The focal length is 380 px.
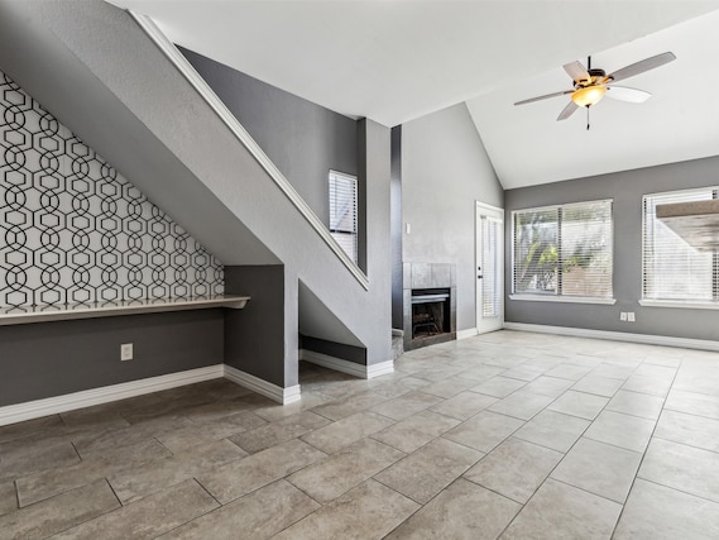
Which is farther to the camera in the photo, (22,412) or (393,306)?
(393,306)

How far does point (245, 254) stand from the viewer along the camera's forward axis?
299 cm

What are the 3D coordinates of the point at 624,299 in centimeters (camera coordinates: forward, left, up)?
(548, -374, -41)

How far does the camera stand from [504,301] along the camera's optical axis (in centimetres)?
664

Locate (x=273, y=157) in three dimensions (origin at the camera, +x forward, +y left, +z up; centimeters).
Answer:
(345, 77, 101)

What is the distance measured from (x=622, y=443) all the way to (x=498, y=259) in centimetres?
451

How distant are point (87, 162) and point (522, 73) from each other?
10.4ft

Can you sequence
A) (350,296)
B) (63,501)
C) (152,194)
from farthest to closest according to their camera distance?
(350,296) → (152,194) → (63,501)

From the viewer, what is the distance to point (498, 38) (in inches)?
94.7

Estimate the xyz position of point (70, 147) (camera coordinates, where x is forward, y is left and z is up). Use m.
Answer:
(2.60, 1.98, 0.84)

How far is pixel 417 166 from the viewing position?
5.00 m

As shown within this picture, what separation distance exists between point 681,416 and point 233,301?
3356 mm

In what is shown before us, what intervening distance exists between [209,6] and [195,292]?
211 centimetres

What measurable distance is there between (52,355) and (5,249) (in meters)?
0.75

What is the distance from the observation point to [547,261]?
20.3 feet

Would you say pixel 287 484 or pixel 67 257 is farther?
pixel 67 257

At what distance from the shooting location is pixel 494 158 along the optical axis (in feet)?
20.6

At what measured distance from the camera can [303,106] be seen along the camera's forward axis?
364 cm

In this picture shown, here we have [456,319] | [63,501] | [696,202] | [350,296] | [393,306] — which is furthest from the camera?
[456,319]

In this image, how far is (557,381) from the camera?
3.50 meters

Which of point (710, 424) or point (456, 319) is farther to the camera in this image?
point (456, 319)

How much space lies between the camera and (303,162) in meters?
3.67

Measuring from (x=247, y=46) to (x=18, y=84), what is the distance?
1.43 meters
